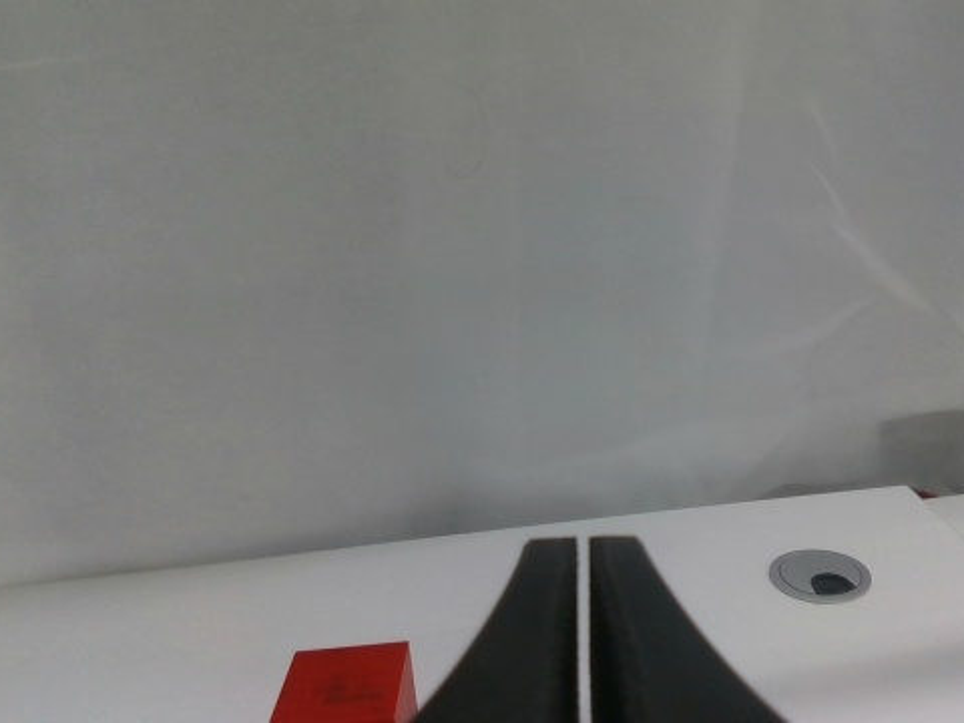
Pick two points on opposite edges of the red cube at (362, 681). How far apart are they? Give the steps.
Real size ≈ 5.3 cm
Opposite edges: (284, 681), (412, 681)
Size in the image = 412 − 284 = 128 px
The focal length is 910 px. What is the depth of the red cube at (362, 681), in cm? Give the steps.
Distance = focal length × real size / size in the image = 910 × 5.3 / 128 = 37.7 cm
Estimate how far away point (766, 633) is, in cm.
48.3
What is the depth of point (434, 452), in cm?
61.6
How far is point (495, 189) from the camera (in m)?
0.566
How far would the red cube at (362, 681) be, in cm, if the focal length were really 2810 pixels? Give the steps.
Distance = focal length × real size / size in the image = 2810 × 5.3 / 128 = 116.4 cm
